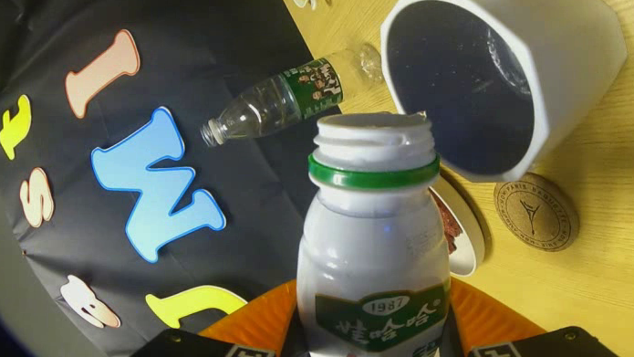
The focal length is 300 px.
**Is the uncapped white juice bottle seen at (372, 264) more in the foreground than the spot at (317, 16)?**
Yep.

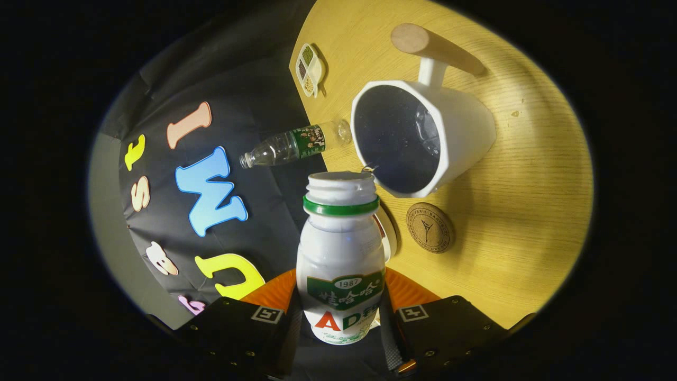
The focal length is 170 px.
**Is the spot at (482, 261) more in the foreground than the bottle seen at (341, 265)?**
Nope.

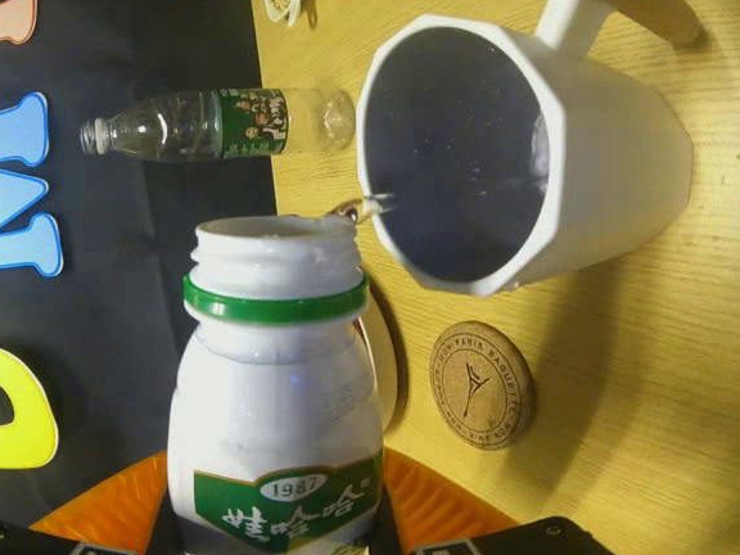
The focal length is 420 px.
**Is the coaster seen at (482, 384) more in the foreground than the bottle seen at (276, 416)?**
Nope.

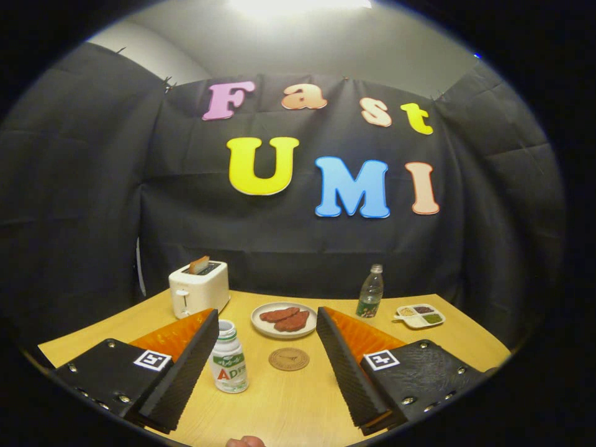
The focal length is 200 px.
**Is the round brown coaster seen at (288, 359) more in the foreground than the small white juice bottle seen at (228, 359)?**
Nope.

